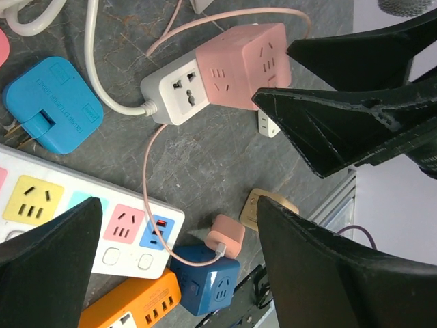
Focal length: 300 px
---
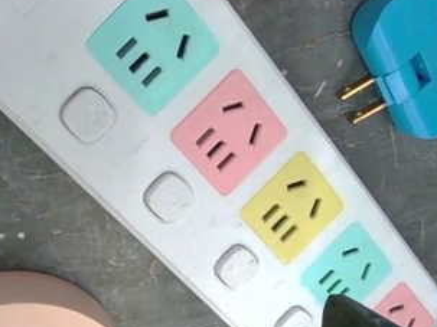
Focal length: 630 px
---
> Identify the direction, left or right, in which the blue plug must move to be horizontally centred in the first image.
Right.
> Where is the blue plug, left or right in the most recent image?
Right.
